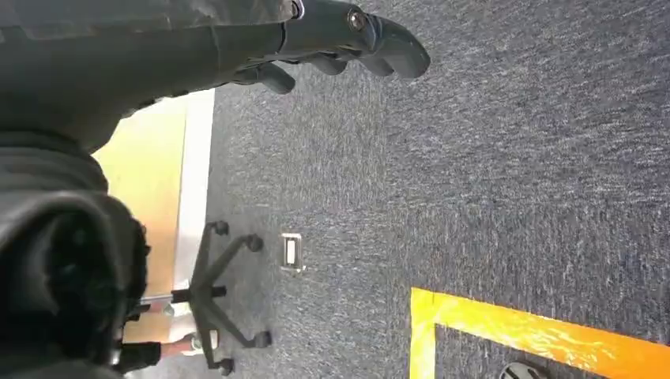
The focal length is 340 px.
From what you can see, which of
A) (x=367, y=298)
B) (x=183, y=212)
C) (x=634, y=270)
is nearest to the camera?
(x=634, y=270)

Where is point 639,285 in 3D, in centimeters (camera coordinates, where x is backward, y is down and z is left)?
(-40.2, 11.4, -35.9)

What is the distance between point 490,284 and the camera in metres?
0.54

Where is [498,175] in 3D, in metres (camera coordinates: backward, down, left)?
(-0.549, -0.025, -0.258)

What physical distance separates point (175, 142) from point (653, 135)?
1582 mm

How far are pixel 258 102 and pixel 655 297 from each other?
1193mm

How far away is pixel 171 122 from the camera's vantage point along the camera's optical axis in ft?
4.93

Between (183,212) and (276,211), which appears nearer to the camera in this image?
(276,211)

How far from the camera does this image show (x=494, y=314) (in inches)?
20.91

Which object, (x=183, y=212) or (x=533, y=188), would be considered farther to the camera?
(x=183, y=212)

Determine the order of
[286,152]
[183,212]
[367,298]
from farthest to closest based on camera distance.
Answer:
1. [183,212]
2. [286,152]
3. [367,298]

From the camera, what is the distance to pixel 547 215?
0.49 m

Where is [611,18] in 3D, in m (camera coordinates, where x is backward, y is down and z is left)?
(-0.456, -0.236, -0.370)

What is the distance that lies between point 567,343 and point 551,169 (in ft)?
0.79

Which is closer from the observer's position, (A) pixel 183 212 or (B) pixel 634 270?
(B) pixel 634 270

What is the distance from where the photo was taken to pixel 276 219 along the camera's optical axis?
3.503 ft

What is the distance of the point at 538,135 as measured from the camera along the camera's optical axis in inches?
20.06

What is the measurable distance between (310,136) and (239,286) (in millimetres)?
612

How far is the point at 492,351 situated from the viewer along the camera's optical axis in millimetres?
525

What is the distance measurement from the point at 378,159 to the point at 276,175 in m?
0.44

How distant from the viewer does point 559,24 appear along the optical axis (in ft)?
1.66

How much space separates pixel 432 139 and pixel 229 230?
3.095ft

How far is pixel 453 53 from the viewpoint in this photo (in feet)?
2.11
